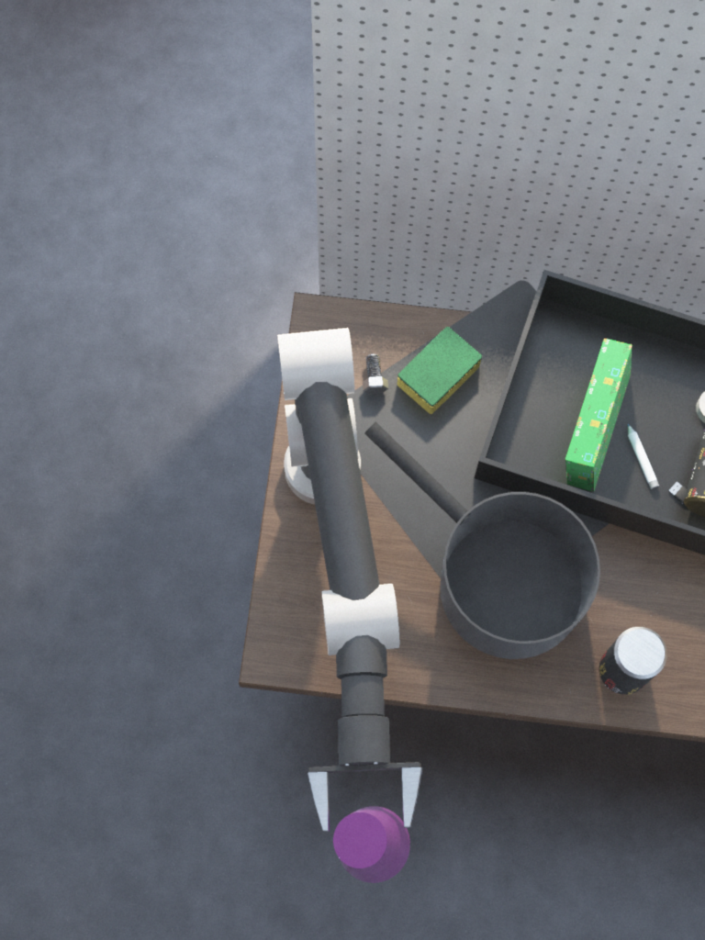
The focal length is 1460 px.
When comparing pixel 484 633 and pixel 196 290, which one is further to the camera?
pixel 196 290

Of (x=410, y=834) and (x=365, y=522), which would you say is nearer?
(x=365, y=522)

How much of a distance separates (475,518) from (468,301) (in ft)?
3.07

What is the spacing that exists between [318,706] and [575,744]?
0.47 m

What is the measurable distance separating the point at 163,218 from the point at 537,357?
1161 millimetres

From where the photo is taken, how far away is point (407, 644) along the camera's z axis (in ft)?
6.39

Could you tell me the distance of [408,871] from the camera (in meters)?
2.57

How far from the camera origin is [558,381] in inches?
81.37

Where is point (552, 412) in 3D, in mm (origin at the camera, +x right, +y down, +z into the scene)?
(280, -81, 2052)

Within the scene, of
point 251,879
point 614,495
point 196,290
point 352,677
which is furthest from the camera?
point 196,290

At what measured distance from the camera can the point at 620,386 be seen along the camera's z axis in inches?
77.68

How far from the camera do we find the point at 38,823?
2592 millimetres

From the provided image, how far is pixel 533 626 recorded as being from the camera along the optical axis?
195.3 centimetres

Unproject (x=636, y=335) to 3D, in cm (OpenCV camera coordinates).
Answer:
(40.6, -19.2, 209.0)

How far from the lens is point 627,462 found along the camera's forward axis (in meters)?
2.03

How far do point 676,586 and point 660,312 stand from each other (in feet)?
1.24

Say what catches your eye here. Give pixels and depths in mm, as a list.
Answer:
- pot (509, 565): 1980 mm
- box (598, 415): 1949 mm

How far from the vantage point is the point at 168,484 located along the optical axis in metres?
2.79
